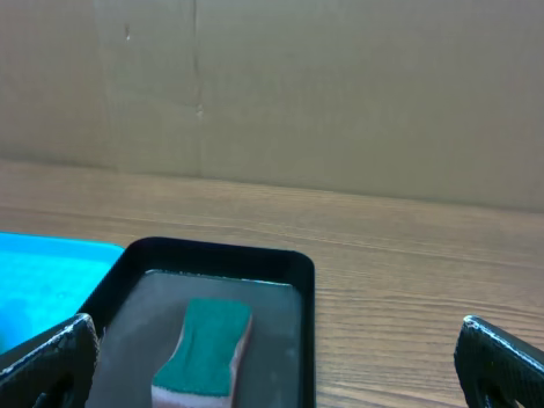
Input: What move in the plane normal to the approach direction makes the tool tip face the green sponge near <197, 372> head-on?
[A] 54 mm to the left, then 146 mm up [B] 54 mm to the right, then 146 mm up [C] 54 mm to the right, then 146 mm down [D] 54 mm to the left, then 146 mm down
Output: D
Input: What's the along-axis gap between the gripper tips and the black tray near <160, 259>?
[A] 259 mm [B] 1106 mm [C] 535 mm [D] 125 mm
Output: A
Input: In this picture, the black tray near <160, 259> is left of the gripper or right?
[A] right [B] left
Output: B
Input: Estimate how far the turquoise tray near <29, 275> sits to the left or right of the gripper tips.
[A] 252 mm to the left [B] 252 mm to the right
Output: A
Input: What's the along-axis gap between the gripper tips and the turquoise tray near <29, 275>?
[A] 163 mm [B] 110 mm [C] 240 mm [D] 354 mm
Output: C
